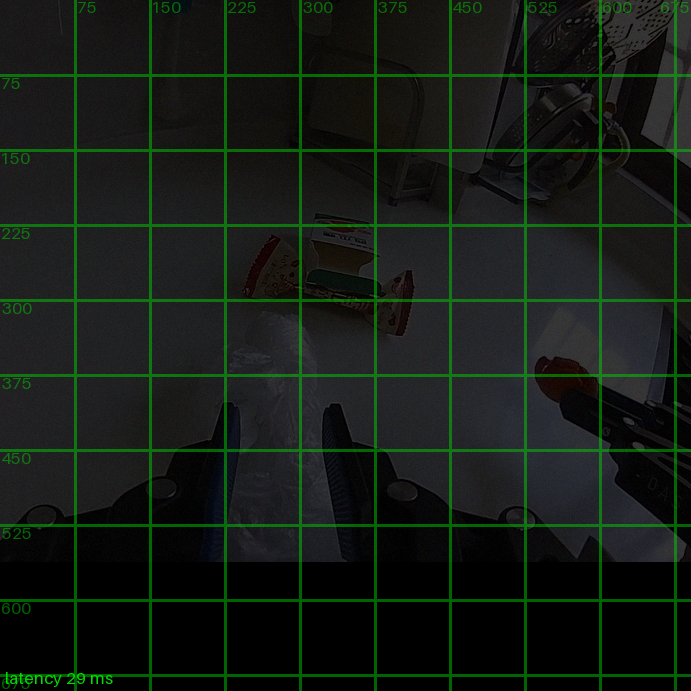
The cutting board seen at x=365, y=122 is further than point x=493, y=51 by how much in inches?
around 5.1 inches

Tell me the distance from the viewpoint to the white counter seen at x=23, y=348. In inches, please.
around 7.3 inches

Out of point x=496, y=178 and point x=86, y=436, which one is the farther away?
point x=496, y=178

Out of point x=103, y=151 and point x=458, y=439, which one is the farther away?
point x=103, y=151

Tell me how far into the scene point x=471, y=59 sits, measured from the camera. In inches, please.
around 14.6 inches

